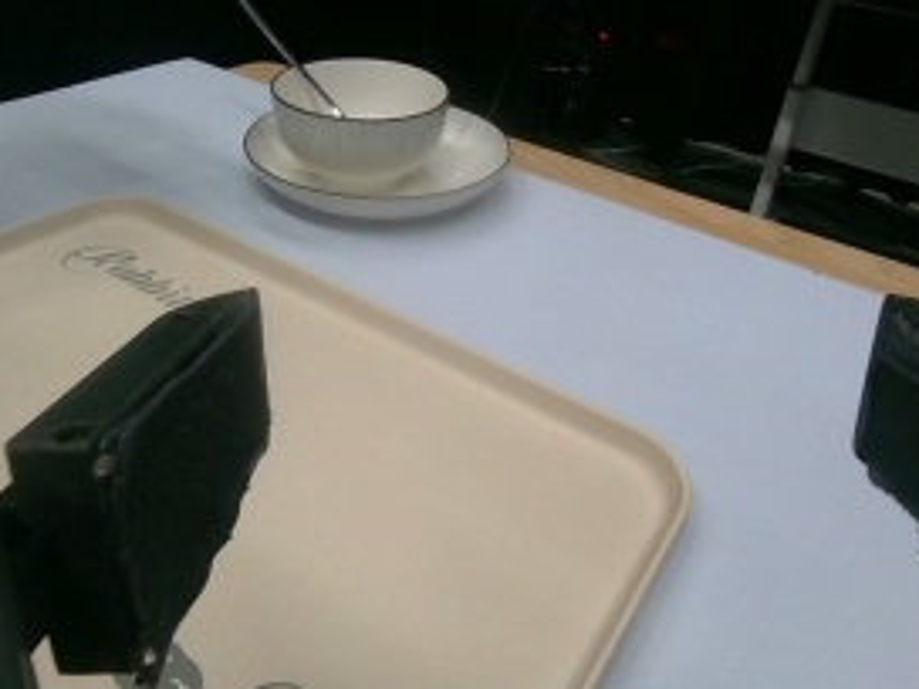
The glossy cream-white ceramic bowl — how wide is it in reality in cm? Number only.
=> 10.1
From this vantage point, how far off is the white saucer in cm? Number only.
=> 50.9
